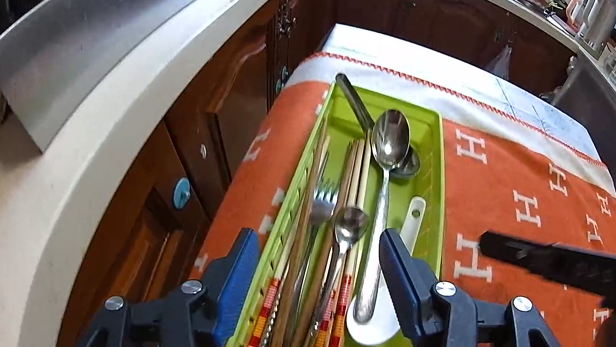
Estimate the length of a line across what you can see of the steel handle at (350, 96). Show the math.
Actual size ≈ 6.7 cm
Endpoints: (338, 74), (370, 130)
Size in the image = √((370 − 338)² + (130 − 74)²) = 64 px
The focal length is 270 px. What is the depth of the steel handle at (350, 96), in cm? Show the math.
Distance = focal length × actual size ÷ size in the image = 270 × 6.7 ÷ 64 = 28.3 cm
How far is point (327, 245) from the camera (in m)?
0.204
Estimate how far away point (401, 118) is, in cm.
27.0
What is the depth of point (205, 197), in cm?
37.5
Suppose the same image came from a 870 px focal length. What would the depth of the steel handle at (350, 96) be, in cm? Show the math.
Distance = focal length × actual size ÷ size in the image = 870 × 6.7 ÷ 64 = 91.1 cm
